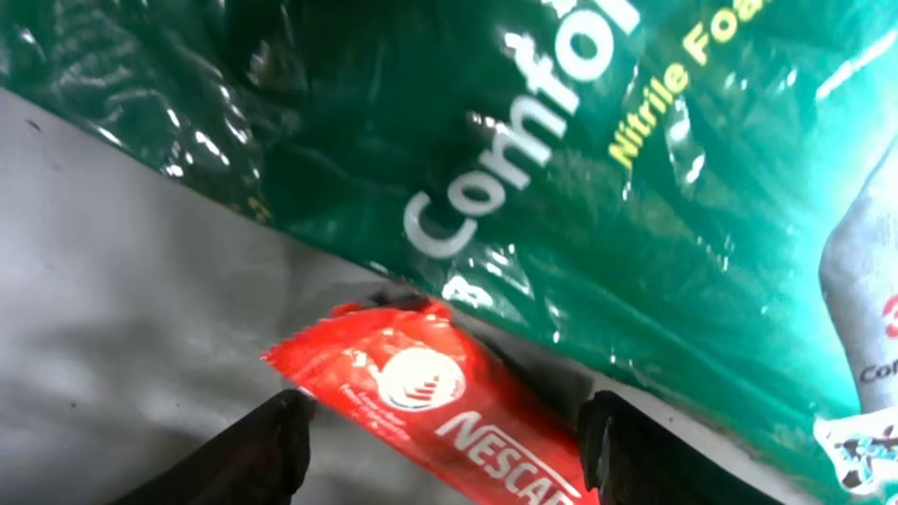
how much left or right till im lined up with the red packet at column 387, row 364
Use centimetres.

Left 1 cm.

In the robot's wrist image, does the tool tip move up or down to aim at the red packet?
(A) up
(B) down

(A)

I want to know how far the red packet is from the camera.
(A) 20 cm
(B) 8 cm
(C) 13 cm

(B)

